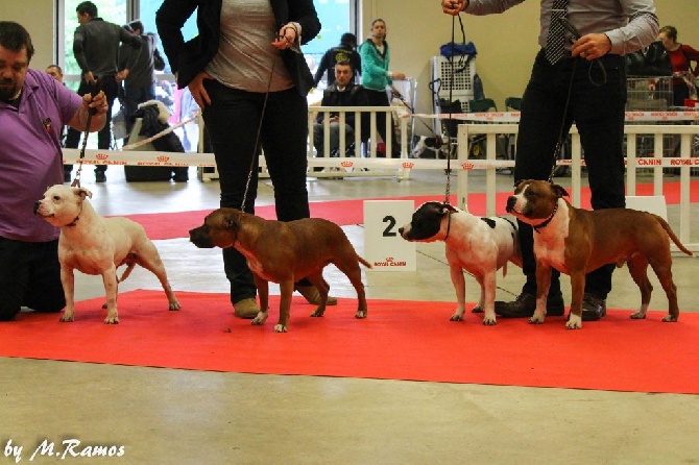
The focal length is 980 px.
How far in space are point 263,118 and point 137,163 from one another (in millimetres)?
3562

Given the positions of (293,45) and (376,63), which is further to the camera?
(376,63)

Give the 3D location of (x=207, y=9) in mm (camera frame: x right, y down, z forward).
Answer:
(-566, -885, 3908)

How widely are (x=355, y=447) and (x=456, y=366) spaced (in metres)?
0.88

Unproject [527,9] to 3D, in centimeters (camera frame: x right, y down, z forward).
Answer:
(288, -361, 1592)

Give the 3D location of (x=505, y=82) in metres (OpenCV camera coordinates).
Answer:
(2.57, -2.47, 16.23)

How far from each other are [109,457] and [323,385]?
0.82 metres

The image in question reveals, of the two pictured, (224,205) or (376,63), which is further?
(376,63)

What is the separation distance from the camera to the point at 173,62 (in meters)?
4.02

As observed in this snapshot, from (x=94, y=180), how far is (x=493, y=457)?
1057cm

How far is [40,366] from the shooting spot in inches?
125

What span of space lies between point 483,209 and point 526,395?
5793 mm

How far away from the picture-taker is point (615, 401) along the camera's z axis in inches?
108

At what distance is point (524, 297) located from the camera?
13.3ft

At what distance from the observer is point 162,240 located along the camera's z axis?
6.64 meters

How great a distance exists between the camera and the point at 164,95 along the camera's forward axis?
15836mm

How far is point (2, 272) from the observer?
3926 mm

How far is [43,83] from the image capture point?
4.11m

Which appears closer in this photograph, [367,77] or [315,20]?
[315,20]

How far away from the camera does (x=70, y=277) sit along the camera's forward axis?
12.7ft

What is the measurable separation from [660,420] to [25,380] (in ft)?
6.07
